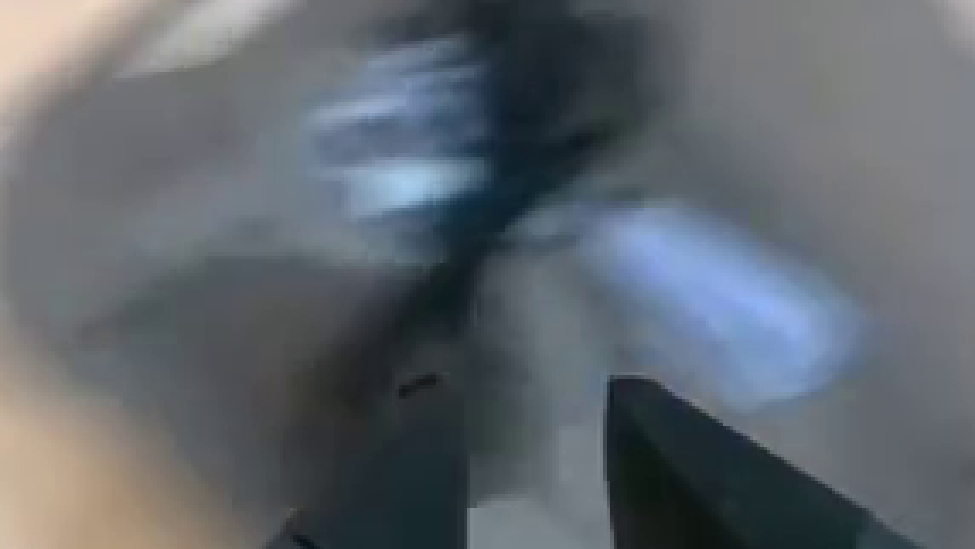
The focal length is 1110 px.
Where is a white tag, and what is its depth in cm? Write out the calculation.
Position in the image: (741, 322)
Endpoints: (580, 241), (839, 371)
Apparent span = √((839 − 580)² + (371 − 241)²) = 290 px
Physical span ≈ 6.2 cm
Distance = focal length × physical span / apparent span = 1110 × 6.2 / 290 = 23.7 cm
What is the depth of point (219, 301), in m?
0.226
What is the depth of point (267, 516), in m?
0.224
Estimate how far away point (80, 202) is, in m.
0.223
